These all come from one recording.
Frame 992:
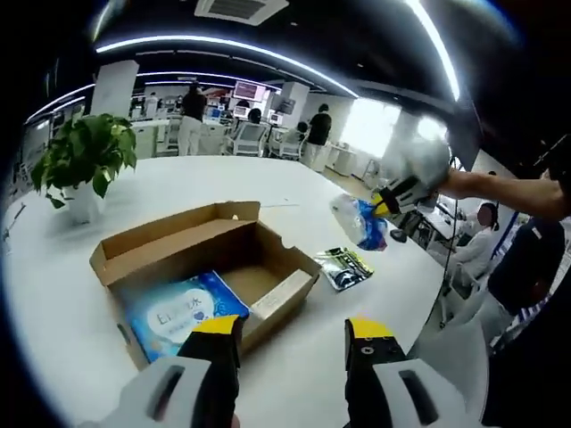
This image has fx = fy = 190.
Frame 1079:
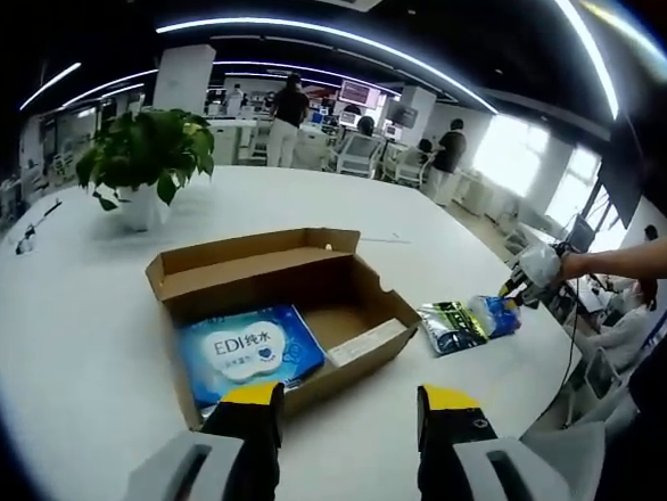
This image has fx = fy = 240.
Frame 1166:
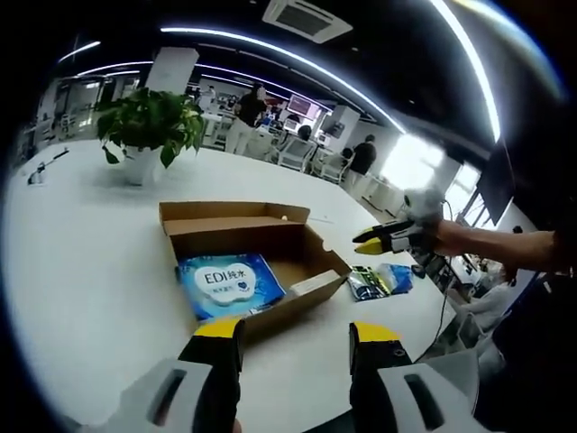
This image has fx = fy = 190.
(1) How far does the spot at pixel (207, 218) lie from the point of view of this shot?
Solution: 16.2 inches
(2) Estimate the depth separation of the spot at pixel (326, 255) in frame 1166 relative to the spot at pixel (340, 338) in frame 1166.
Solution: 2.9 inches
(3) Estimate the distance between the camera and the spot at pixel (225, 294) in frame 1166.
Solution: 10.4 inches
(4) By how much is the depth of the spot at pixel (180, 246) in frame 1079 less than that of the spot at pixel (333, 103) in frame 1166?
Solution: 179.8 inches
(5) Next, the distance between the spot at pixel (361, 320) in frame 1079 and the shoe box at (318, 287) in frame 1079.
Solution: 3.5 inches
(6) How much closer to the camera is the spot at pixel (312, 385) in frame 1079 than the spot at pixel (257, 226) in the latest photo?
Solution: 5.0 inches
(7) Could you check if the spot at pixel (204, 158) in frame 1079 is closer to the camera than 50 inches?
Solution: yes
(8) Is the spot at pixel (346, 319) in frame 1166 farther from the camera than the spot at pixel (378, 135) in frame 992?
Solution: no
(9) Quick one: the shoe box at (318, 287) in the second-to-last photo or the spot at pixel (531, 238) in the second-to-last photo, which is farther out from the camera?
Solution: the spot at pixel (531, 238) in the second-to-last photo
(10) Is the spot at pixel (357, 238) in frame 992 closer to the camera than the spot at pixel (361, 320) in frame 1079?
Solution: yes
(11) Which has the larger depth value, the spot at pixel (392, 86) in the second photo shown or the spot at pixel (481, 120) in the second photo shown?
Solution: the spot at pixel (392, 86) in the second photo shown
